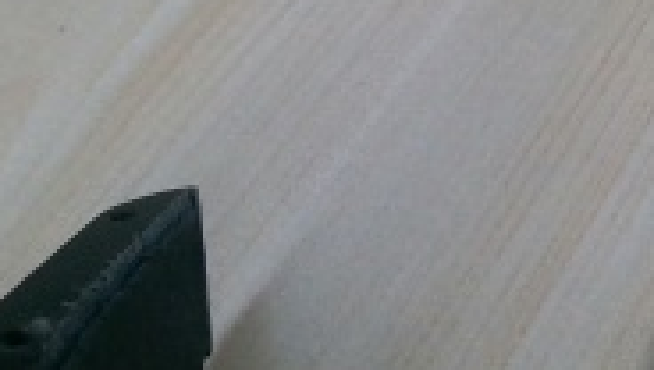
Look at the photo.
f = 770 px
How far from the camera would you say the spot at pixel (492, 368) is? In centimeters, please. The depth is 10.5 centimeters.
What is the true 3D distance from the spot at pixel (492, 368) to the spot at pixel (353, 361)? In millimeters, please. ~19 millimeters
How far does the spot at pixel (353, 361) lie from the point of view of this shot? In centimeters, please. Estimated at 10.8 centimeters.
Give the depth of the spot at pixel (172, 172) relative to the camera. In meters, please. Depth: 0.125 meters.
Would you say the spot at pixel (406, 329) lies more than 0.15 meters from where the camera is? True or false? False
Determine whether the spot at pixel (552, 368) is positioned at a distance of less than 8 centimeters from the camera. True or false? False
